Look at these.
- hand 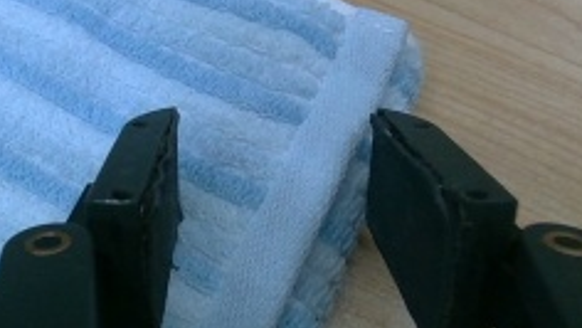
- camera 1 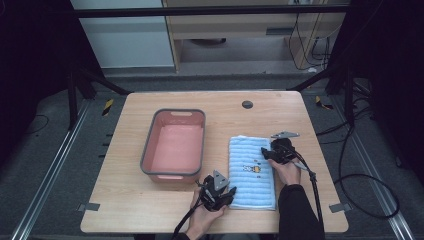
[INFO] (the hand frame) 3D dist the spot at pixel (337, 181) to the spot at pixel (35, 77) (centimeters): 6.7
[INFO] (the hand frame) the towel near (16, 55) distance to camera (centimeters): 11.1
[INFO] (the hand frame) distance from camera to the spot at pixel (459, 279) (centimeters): 7.3
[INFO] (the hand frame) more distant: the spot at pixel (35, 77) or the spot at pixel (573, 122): spot at pixel (573, 122)
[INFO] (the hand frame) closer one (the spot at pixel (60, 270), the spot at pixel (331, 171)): spot at pixel (60, 270)
